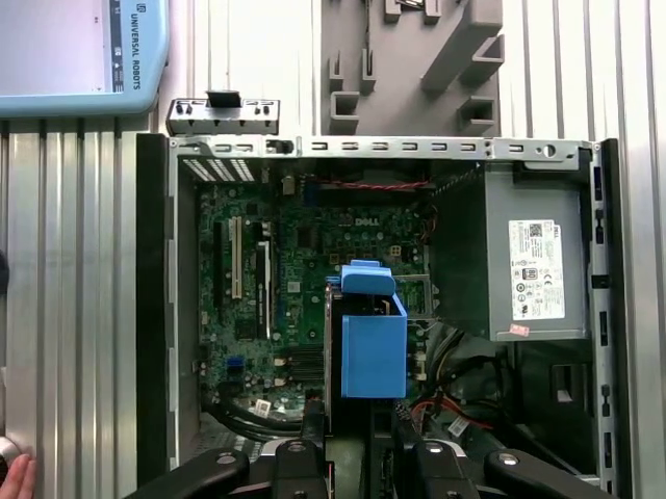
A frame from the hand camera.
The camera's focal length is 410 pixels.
Can you tell me which is farther away, pixel 619,363 or pixel 369,319?
Between pixel 619,363 and pixel 369,319, the more distant from the lens is pixel 619,363.

Determine whether pixel 44,422 is located at a distance greater than 93 centimetres from the camera. True or false?
False

Report the depth value at pixel 659,268. I need it in cm.
Looking through the camera, pixel 659,268 is about 49.6 centimetres away.

How far back from the lens is the case at 364,149 in cm?
From where the picture was taken, the case at 364,149 is about 29.7 centimetres away.

